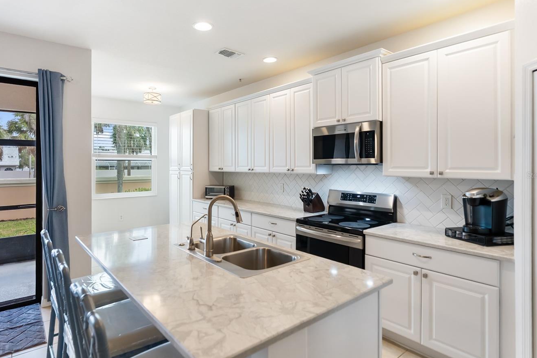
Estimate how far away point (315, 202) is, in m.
3.496
